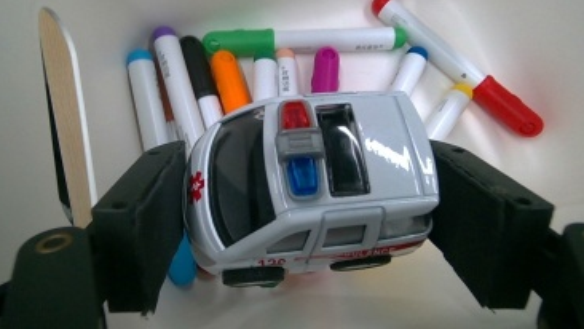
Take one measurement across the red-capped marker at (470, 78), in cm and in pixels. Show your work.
Actual size ≈ 13.2 cm
Endpoints: (374, 1), (538, 133)
Apparent size = √((538 − 374)² + (133 − 1)²) = 211 px
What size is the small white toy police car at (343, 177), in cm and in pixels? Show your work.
Actual size ≈ 6.2 cm
Endpoints: (186, 208), (433, 161)
Apparent size = √((433 − 186)² + (208 − 161)²) = 251 px
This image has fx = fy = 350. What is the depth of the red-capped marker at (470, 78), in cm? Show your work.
Depth = focal length × actual size / apparent size = 350 × 13.2 / 211 = 21.9 cm
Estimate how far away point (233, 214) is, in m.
0.083
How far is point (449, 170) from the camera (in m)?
0.084
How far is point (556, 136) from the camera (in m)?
0.204
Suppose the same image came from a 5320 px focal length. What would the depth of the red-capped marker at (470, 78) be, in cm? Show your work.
Depth = focal length × actual size / apparent size = 5320 × 13.2 / 211 = 332.8 cm
